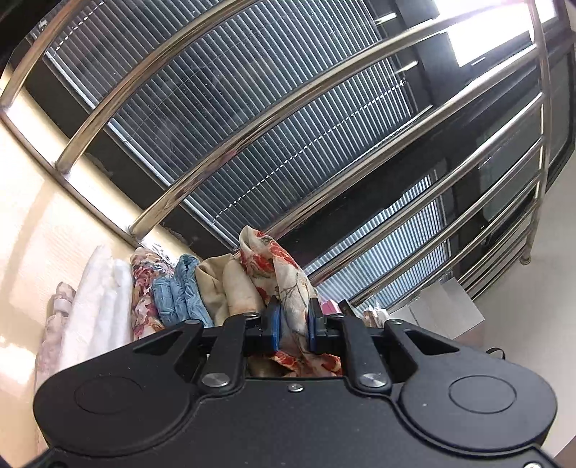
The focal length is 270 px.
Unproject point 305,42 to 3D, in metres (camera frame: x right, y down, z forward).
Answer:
(0.014, -0.280, 0.313)

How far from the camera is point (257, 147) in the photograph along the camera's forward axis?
15.53 inches

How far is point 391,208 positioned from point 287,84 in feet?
0.921

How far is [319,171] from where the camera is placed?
0.450 metres

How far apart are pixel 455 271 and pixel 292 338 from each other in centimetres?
70.8

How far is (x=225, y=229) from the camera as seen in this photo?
452 millimetres

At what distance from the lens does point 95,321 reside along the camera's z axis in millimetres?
126

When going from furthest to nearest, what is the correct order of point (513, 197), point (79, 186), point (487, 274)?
point (487, 274), point (513, 197), point (79, 186)

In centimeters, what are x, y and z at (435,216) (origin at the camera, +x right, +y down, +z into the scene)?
(32.2, -4.7, 56.1)

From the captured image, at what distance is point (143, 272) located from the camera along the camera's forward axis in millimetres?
180

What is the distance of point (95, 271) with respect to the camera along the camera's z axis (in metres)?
0.158

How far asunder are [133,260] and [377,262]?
1.585 ft

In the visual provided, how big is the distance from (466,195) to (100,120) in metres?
0.677

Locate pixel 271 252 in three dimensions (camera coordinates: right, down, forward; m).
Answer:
(-0.014, 0.009, 0.152)

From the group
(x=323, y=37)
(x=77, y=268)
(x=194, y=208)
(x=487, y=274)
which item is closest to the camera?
(x=77, y=268)

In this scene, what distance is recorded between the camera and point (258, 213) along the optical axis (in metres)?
0.460

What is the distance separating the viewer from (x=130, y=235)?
0.288m

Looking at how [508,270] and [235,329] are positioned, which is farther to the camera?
[508,270]

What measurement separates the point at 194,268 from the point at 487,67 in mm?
665

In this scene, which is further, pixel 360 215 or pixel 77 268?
pixel 360 215

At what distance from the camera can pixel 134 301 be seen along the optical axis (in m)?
0.156

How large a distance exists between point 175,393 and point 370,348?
5.6 centimetres

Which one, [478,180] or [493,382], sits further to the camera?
[478,180]
